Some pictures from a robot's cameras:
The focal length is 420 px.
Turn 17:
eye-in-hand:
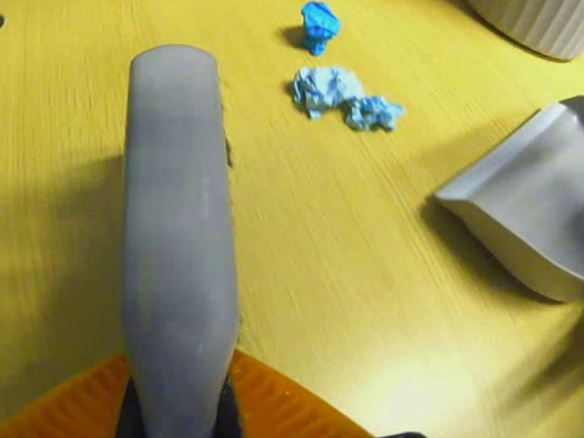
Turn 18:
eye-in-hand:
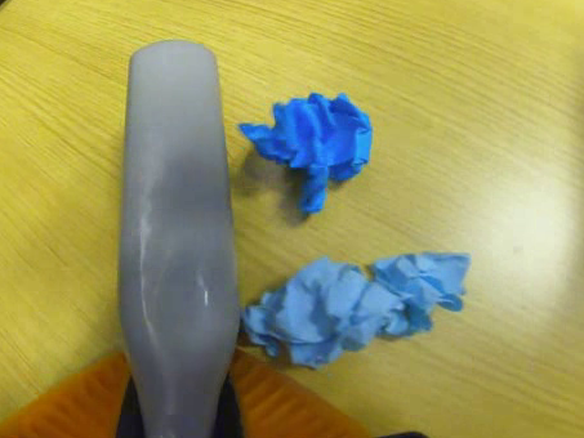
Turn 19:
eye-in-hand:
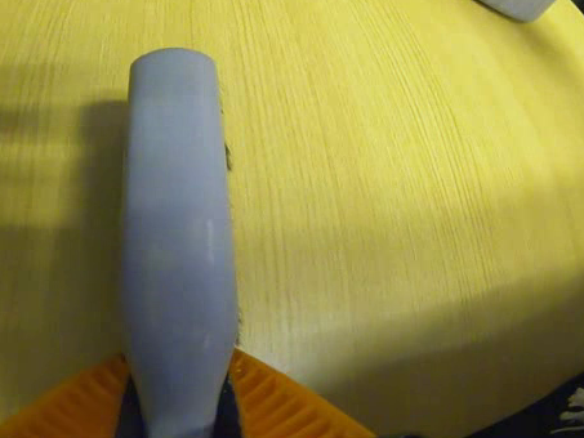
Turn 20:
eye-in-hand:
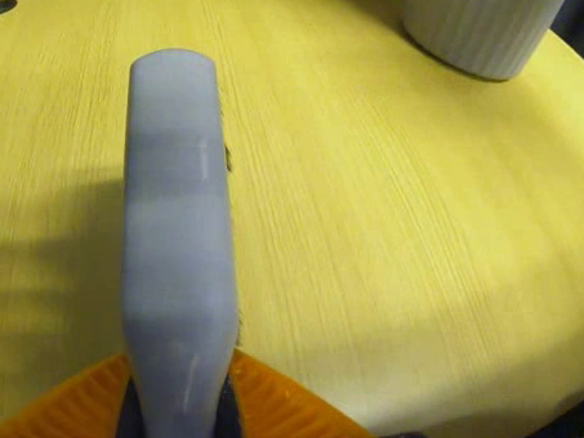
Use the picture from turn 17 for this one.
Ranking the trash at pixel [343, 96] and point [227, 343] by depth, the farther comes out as the trash at pixel [343, 96].
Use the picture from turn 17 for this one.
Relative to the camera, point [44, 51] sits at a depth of 0.275 m.
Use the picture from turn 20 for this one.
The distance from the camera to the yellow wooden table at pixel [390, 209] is 0.308 m.
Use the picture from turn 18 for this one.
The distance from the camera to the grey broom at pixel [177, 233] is 0.113 m.
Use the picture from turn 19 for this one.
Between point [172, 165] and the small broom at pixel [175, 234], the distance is 0.026 m.
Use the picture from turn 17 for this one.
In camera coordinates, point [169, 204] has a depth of 0.114 m.
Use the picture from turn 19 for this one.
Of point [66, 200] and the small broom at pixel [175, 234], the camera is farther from point [66, 200].
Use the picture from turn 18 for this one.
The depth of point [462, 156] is 0.169 m.
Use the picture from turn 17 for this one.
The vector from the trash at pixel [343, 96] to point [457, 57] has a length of 0.174 m.
